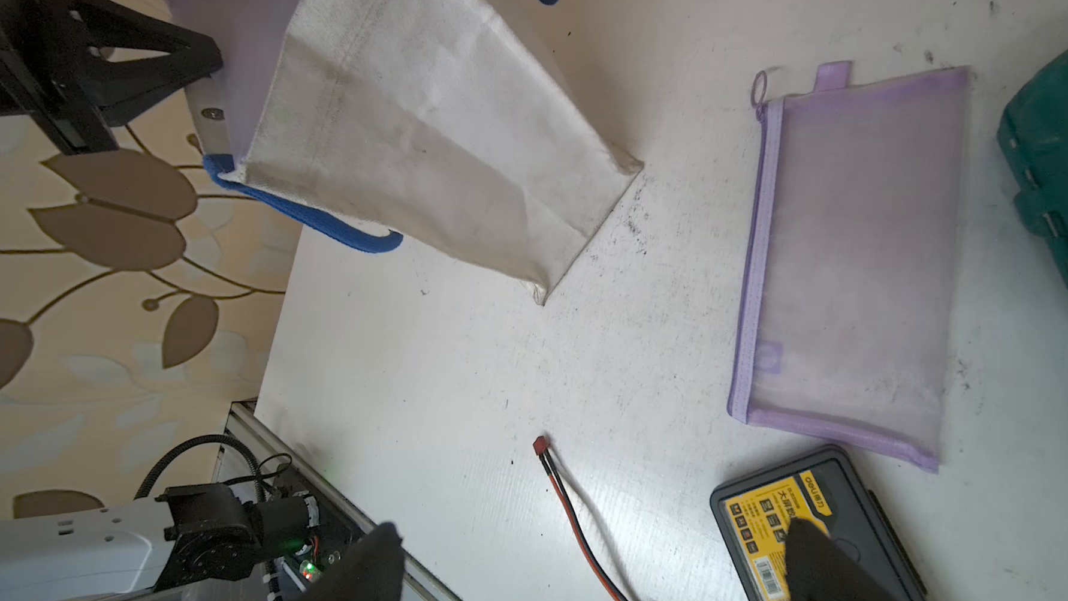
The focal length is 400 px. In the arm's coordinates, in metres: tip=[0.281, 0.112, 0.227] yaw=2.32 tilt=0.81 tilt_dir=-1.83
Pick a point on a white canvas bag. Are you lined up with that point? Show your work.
White canvas bag: at (436, 127)
Going straight down, the gripper lands at: (738, 453)
Offset right in the image ~ -0.147 m
Offset up in the image ~ 0.191 m
Image right, in the arm's axes = (cos(yaw), sin(yaw)) = (cos(2.32), sin(2.32)) = (-0.681, 0.732)
Image up, in the arm's axes = (-sin(yaw), cos(yaw)) = (-0.732, -0.681)
Move = offset right * image right + offset up * image up = -0.147 * (-0.681, 0.732) + 0.191 * (-0.732, -0.681) = (-0.040, -0.238) m
New position = tip + move = (0.281, 0.112) + (-0.040, -0.238) = (0.241, -0.126) m
Length of the move = sqrt((-0.040)**2 + (-0.238)**2) = 0.241 m
Lined up (within 0.02 m)? 0.241 >= 0.02, so no
